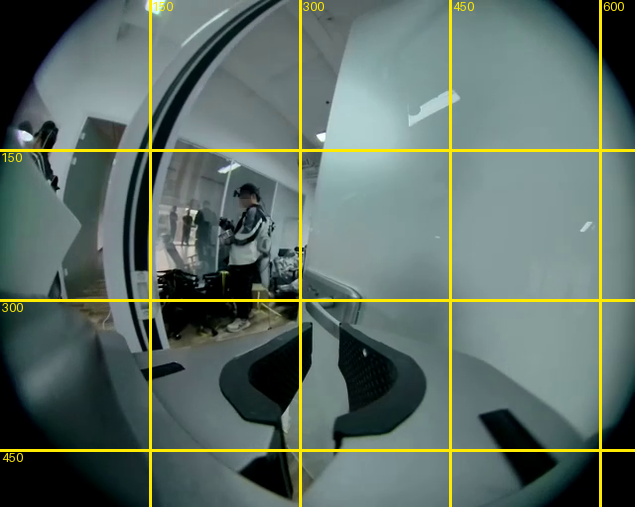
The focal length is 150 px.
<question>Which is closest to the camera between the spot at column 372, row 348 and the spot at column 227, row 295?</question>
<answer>The spot at column 372, row 348</answer>
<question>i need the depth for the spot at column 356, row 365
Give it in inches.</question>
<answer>About 2.8 inches</answer>
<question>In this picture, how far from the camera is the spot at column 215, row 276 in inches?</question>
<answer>About 62.9 inches</answer>
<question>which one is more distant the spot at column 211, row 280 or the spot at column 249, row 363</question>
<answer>The spot at column 211, row 280</answer>
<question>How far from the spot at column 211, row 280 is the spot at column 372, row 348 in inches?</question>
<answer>About 79.4 inches</answer>
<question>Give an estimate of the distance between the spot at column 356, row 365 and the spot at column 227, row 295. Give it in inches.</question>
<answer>About 81.3 inches</answer>
